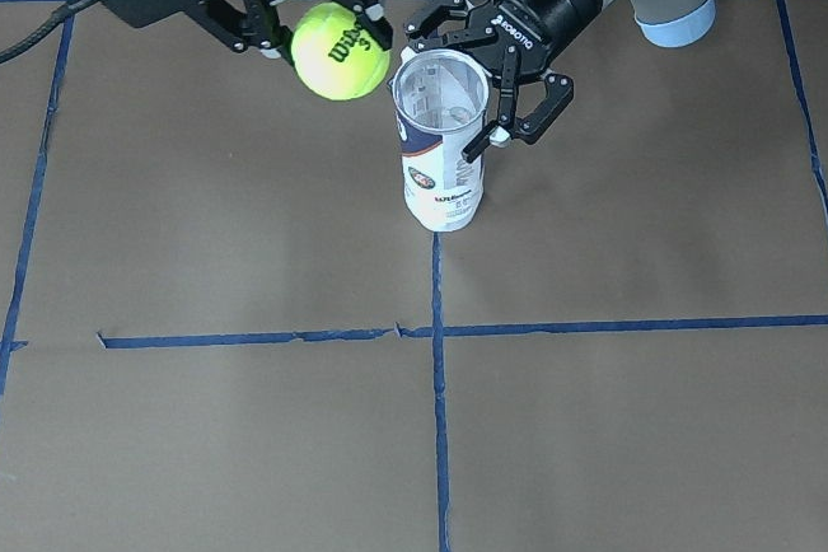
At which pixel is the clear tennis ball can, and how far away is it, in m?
(440, 97), 0.772 m
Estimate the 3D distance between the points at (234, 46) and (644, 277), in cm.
45.3
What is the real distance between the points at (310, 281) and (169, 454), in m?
0.199
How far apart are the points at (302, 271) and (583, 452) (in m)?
0.318
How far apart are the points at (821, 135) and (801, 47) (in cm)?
11.5
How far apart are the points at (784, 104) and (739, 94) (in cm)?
5.0
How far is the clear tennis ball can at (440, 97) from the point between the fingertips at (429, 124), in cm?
6.0
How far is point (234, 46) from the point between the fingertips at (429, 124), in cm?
17.3
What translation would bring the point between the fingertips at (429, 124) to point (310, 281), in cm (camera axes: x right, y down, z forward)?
-12.5, 13.7, 13.0
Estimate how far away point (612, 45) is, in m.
0.978
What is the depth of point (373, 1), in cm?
59.5
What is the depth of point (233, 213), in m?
0.878
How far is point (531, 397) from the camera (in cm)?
81.2
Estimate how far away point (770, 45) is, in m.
0.989
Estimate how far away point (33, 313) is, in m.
0.821
